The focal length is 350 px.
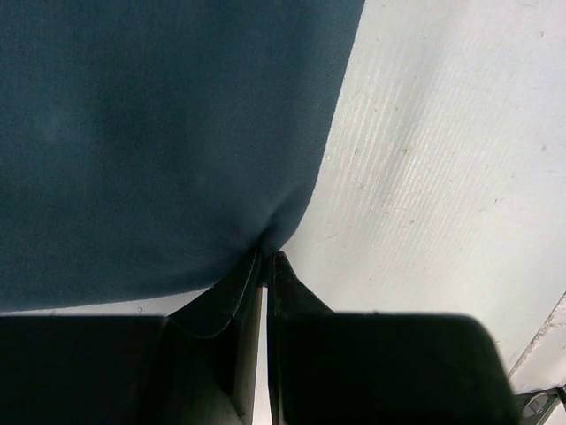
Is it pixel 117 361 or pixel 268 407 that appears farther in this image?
pixel 268 407

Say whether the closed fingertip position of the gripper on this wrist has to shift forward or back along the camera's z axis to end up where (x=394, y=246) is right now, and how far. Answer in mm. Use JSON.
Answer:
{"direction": "forward", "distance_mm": 28}

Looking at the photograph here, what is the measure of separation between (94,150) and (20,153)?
0.022 meters

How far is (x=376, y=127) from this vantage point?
0.143 metres

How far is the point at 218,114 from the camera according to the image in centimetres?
12.7

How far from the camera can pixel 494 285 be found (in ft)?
0.728

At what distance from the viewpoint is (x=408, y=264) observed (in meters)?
0.186

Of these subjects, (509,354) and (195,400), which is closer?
(195,400)

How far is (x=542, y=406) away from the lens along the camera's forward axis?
34.1 cm

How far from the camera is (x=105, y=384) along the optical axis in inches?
1.20

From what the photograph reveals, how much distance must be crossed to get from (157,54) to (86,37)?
21 millimetres

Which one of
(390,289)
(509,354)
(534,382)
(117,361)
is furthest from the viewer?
(534,382)

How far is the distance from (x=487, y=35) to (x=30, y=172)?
183 millimetres

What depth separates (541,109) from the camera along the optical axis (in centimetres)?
16.7

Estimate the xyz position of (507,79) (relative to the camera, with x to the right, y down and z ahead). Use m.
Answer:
(0.102, -0.062, 0.153)

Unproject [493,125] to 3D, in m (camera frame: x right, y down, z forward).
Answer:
(0.102, -0.044, 0.162)

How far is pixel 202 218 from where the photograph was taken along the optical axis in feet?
0.464

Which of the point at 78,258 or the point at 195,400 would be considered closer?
the point at 195,400

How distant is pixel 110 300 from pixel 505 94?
0.200 metres

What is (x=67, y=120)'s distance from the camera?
115 millimetres

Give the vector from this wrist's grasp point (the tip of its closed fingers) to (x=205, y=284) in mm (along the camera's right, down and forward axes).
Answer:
(-29, 14, 11)

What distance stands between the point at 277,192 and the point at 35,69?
0.091m

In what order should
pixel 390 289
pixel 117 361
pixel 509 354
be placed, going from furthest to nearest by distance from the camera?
pixel 509 354 → pixel 390 289 → pixel 117 361

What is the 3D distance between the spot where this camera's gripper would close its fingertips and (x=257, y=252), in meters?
0.013

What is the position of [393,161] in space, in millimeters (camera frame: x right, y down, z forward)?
(51, -25, 153)

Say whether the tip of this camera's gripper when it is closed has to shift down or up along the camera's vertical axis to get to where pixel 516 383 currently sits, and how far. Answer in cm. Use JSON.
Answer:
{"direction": "down", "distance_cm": 12.8}
